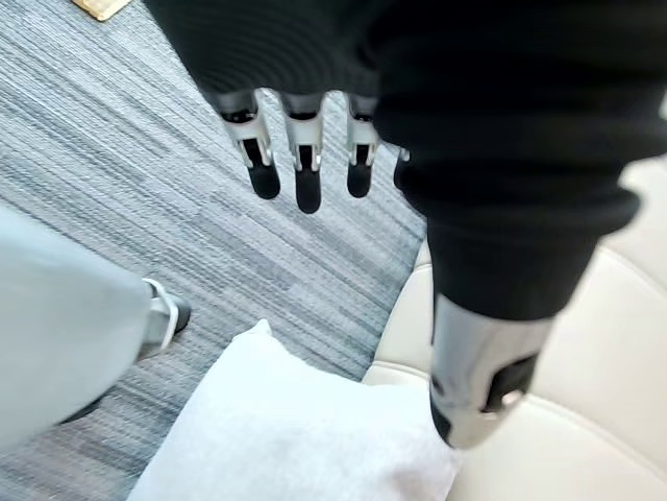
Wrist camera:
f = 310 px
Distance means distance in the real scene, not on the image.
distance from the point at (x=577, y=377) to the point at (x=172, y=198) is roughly 575 millimetres
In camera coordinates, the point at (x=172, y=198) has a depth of 511 millimetres.
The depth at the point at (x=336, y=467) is 248 millimetres.
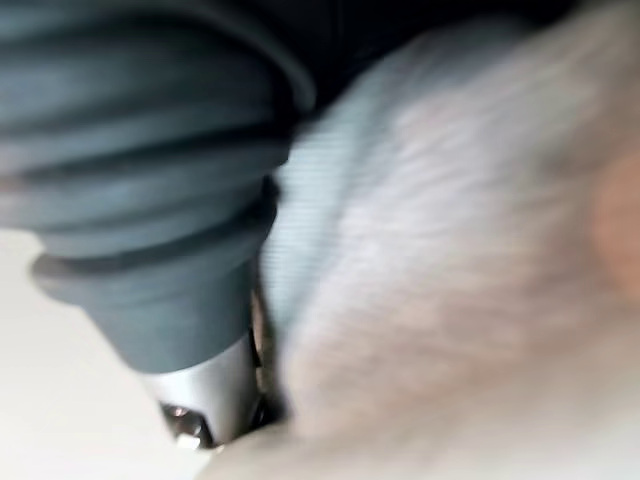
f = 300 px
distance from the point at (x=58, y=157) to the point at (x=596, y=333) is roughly 174 millimetres
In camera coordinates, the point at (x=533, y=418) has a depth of 91 millimetres.
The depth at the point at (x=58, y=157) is 93 millimetres.
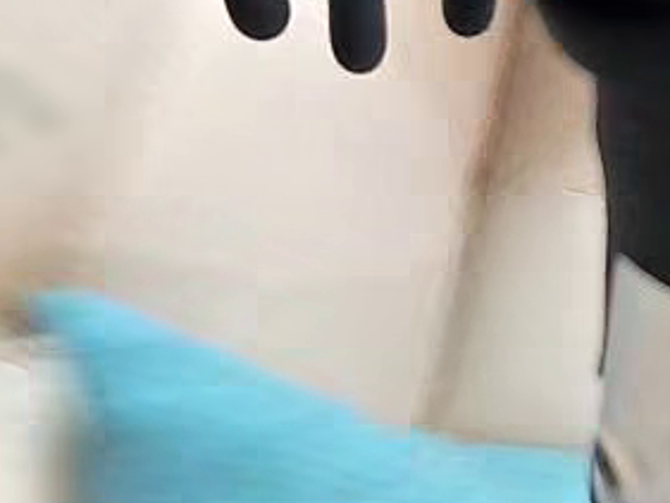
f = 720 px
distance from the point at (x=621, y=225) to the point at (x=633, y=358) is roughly 16 millimetres
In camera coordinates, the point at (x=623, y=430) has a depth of 84 millimetres.
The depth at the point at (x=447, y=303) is 476 millimetres.
